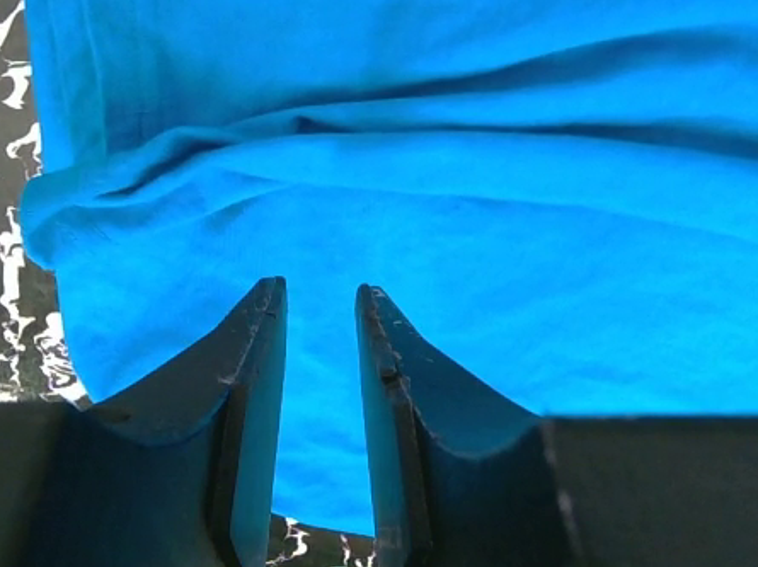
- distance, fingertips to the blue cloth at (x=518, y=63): 3.6 inches
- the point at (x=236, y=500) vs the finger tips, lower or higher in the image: lower
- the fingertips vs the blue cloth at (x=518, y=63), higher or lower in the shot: lower
